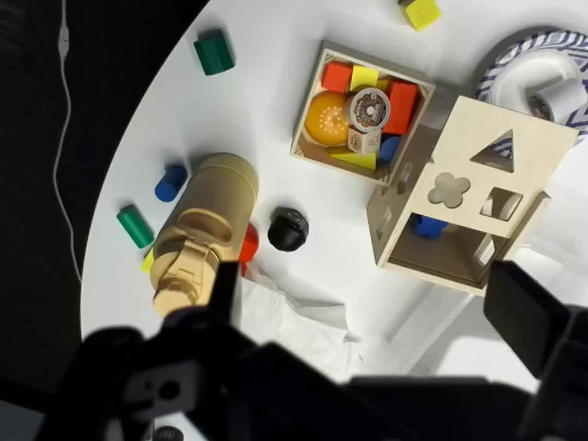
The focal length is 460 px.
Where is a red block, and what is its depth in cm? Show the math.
Pixel: (404, 91)
Edge pixels: (397, 133), (403, 81)
Span in pixels = √((403 − 397)² + (133 − 81)²) = 52 px
Physical span ≈ 6.1 cm
Depth = focal length × physical span ÷ span in pixels = 460 × 6.1 ÷ 52 = 54.0 cm
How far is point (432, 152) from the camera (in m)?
0.469
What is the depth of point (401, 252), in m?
0.574
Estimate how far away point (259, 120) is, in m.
0.599
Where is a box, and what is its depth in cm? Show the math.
Pixel: (310, 151)
Edge pixels: (343, 170), (380, 59)
Span in pixels = √((380 − 343)² + (170 − 59)²) = 117 px
Physical span ≈ 14.5 cm
Depth = focal length × physical span ÷ span in pixels = 460 × 14.5 ÷ 117 = 57.0 cm
